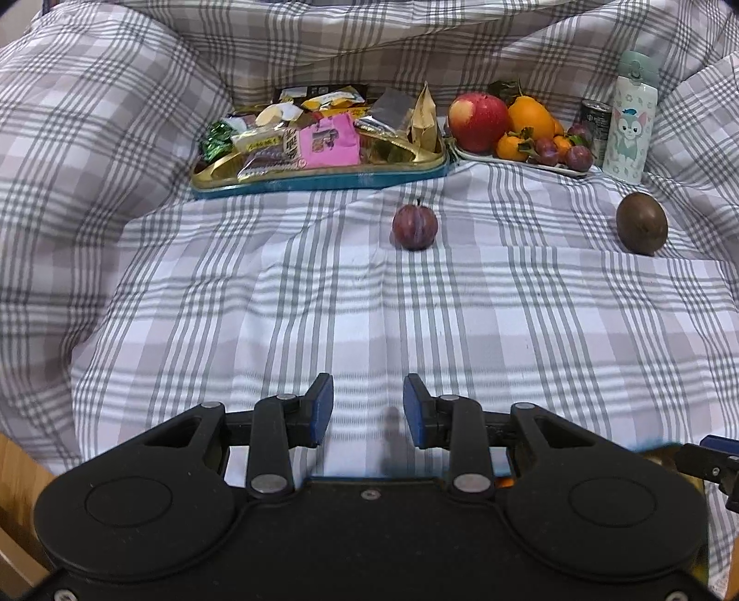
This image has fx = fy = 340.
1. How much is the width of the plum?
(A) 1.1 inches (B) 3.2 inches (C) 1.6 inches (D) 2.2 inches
C
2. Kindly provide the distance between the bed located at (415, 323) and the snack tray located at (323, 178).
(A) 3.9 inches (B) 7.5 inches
B
